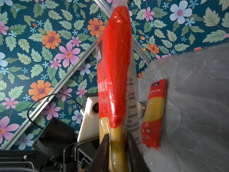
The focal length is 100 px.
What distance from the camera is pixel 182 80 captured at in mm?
407

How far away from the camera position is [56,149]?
8.34 inches

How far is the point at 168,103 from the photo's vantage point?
39.1cm

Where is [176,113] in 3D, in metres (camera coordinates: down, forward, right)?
(0.092, 0.340, 0.220)

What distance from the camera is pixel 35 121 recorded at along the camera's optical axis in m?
0.573

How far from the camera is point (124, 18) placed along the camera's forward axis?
7.9 cm

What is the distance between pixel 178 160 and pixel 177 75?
324 mm

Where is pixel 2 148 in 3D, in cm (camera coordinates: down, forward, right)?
(28.7, 50.1, -55.0)

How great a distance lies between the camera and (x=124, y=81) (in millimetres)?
79

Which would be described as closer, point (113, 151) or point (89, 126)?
point (113, 151)

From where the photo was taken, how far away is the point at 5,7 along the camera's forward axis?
48.8cm

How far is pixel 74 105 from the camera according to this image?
0.641 meters

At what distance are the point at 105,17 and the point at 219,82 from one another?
68.9 cm

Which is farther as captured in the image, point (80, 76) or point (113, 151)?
point (80, 76)

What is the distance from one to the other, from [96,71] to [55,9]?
1.330 feet

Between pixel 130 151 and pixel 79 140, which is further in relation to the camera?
pixel 79 140

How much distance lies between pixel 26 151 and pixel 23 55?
48.6 centimetres

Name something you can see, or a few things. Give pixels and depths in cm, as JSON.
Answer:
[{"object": "loose pack", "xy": [153, 113], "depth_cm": 38.2}]
